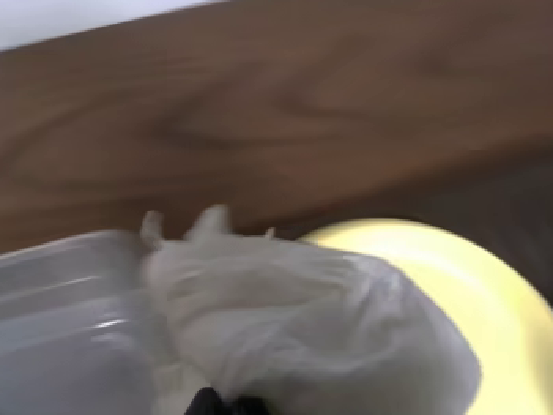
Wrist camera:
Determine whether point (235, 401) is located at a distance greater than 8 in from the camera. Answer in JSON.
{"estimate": false}
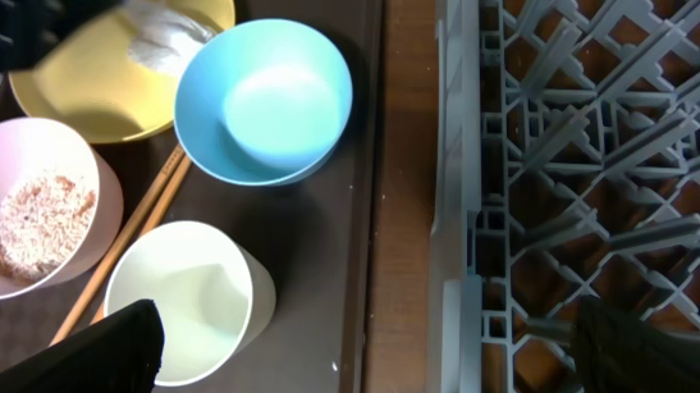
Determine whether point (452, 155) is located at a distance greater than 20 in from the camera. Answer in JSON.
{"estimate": false}
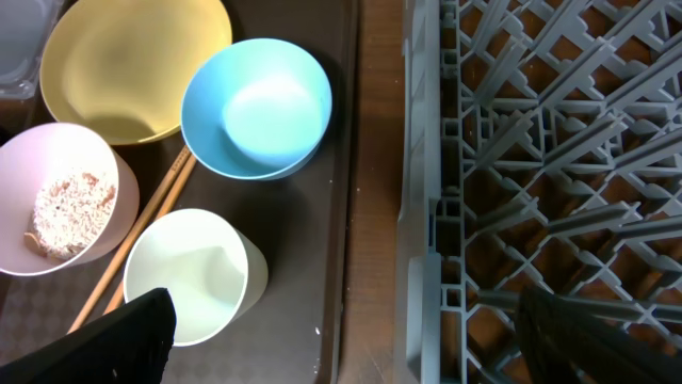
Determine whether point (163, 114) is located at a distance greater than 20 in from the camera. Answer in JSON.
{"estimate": false}
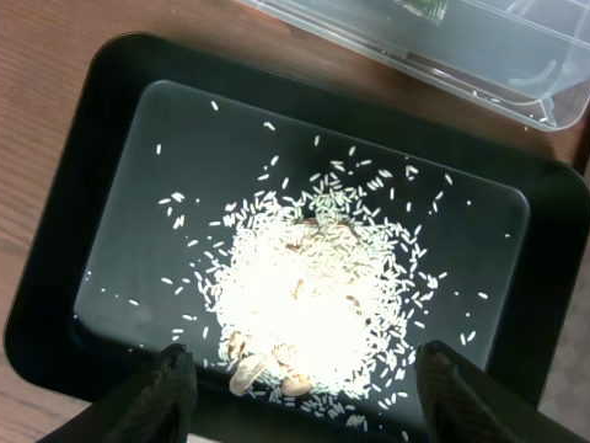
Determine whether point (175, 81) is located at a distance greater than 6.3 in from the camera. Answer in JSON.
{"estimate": true}
